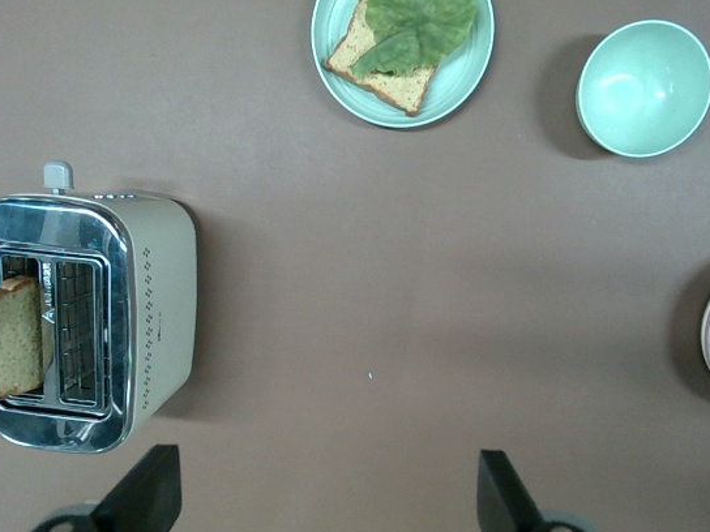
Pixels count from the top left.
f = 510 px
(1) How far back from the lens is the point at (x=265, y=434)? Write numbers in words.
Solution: Sixty-six centimetres
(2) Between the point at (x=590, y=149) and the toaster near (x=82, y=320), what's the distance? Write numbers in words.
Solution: Fifty-eight centimetres
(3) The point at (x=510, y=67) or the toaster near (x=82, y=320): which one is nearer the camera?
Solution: The toaster near (x=82, y=320)
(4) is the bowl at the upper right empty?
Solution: Yes, there's nothing in the bowl.
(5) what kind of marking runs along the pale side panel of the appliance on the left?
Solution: There's a line of small dark marks running along the side panel.
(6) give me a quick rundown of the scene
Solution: It's a view down onto a plain grey-brown surface with a toaster on the left holding a slice of bread. A plate with bread and a green leaf sits at the top, and an empty light green bowl is at the upper right. Two dark gripper fingers show at the bottom edge, and a bit of another pale object is cut off at the right.
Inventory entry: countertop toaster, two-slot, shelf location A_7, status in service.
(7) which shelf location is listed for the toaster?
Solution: The toaster's shelf location is listed as A_7.
